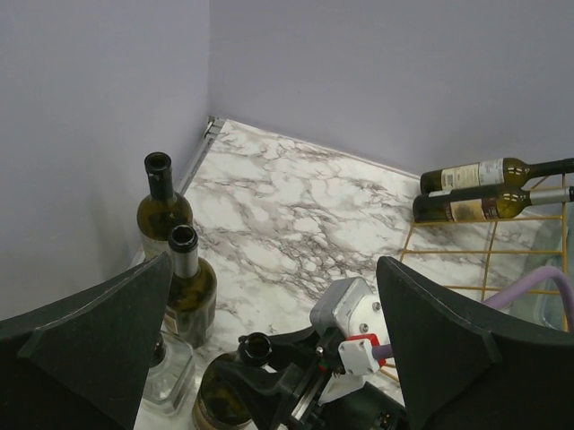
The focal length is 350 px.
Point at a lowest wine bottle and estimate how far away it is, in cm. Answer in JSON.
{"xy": [491, 202], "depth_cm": 68.1}
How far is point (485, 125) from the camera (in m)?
0.78
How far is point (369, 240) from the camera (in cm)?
76.1
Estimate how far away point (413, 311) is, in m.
0.11
